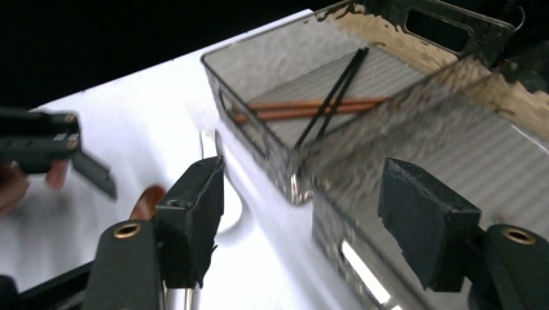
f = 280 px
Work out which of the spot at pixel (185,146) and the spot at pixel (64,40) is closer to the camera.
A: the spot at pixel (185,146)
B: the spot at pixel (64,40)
A: the spot at pixel (185,146)
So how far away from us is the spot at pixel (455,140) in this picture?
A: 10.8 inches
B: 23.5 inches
A: 10.8 inches
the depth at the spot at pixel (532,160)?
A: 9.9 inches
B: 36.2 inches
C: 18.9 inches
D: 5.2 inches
A: 9.9 inches
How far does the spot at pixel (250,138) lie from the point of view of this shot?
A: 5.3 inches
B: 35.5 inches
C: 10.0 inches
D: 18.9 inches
C: 10.0 inches
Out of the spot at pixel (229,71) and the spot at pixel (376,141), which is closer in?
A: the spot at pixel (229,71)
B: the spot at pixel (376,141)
B: the spot at pixel (376,141)
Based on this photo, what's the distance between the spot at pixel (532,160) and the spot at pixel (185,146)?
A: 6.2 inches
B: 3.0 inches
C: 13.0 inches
C: 13.0 inches
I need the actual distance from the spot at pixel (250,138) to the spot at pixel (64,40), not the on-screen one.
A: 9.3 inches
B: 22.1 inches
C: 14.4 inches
C: 14.4 inches
